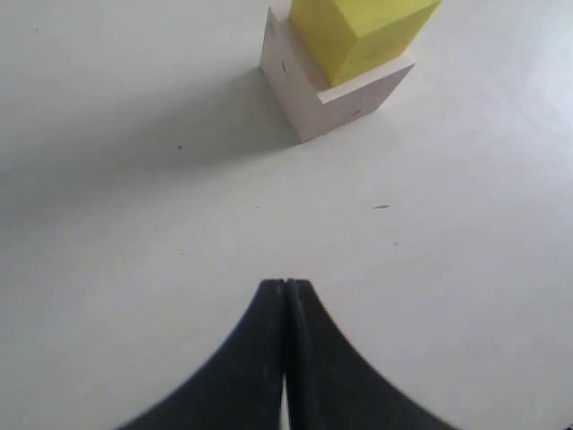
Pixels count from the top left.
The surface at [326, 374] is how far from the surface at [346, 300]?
Somewhere around 10.9 in.

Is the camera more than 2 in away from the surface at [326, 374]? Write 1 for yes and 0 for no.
1

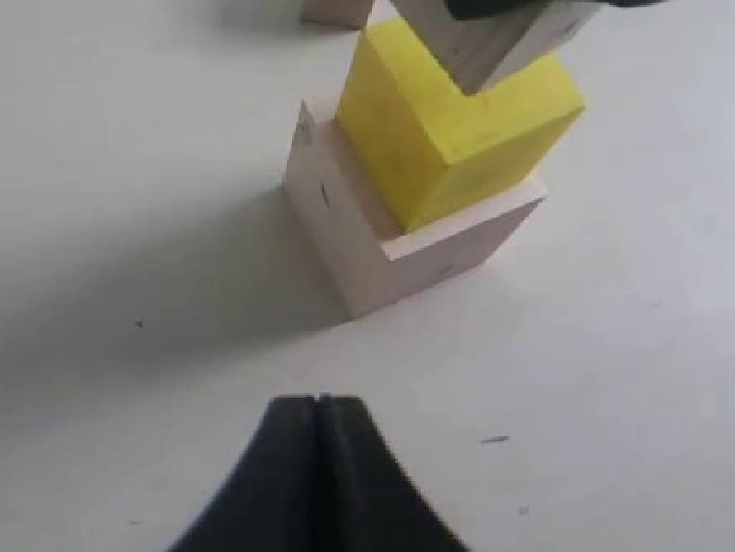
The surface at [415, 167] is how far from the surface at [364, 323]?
Somewhere around 4.8 in.

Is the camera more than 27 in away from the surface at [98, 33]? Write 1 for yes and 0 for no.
0

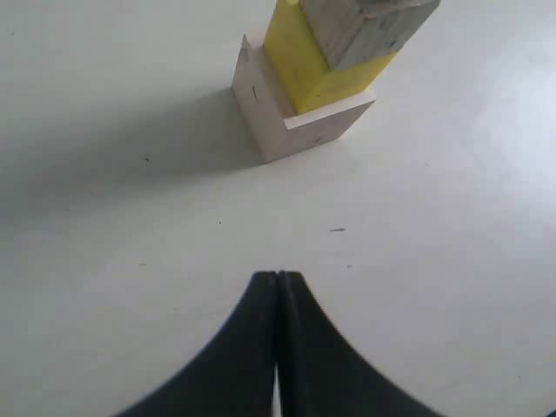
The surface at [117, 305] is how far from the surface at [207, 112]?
Somewhere around 7.0 in.

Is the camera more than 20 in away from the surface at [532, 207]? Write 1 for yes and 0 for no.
0

